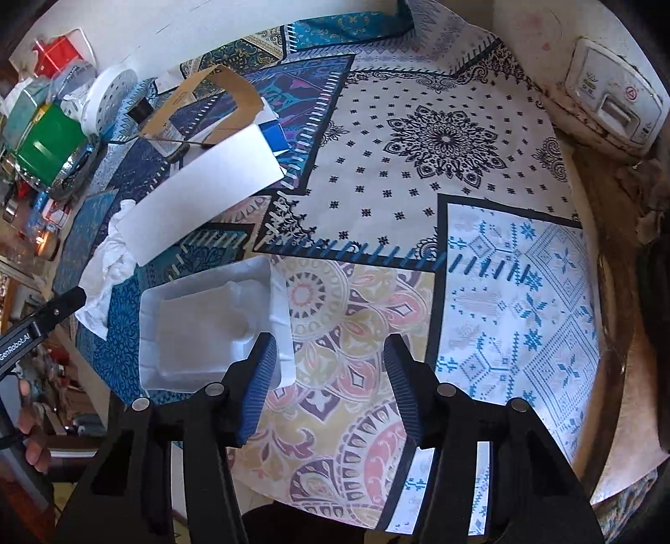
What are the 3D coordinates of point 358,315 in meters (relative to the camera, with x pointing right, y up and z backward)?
(0.017, -0.021, -0.144)

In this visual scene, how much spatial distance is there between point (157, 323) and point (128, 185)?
10.96 inches

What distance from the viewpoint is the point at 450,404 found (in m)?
0.065

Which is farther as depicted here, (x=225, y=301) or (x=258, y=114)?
(x=258, y=114)

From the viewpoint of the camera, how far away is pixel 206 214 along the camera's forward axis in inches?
7.25

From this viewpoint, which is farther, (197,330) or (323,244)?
(323,244)

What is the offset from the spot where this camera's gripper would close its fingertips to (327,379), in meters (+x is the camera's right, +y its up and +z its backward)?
(-0.001, -0.020, -0.006)

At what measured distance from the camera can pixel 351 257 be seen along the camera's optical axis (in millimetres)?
157

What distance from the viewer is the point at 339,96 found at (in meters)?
0.222

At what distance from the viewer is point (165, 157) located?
18.9 cm

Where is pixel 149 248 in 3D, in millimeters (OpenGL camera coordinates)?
(-155, 25, -186)

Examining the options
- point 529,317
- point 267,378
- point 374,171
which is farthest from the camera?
point 374,171

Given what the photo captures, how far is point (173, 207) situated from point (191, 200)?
1.7 centimetres

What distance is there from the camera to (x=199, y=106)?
0.306 meters

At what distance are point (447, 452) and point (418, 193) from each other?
0.507 ft

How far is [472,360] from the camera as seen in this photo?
4.72 inches

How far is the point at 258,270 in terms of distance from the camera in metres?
0.137

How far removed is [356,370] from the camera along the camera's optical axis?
134mm

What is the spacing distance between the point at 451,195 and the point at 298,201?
108 mm

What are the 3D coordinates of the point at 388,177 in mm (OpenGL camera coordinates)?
(43, 71, -171)

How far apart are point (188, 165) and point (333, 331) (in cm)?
15.9

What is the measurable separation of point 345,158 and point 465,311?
0.141 metres

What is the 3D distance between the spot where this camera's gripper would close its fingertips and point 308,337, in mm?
21

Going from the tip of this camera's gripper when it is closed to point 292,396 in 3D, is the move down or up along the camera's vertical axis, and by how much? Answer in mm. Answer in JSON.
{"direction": "down", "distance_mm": 32}

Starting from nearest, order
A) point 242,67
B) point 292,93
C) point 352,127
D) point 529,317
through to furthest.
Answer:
point 529,317 < point 352,127 < point 292,93 < point 242,67

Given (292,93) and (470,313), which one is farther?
(292,93)

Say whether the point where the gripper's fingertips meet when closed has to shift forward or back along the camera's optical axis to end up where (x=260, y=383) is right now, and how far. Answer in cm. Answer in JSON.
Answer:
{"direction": "back", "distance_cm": 4.2}
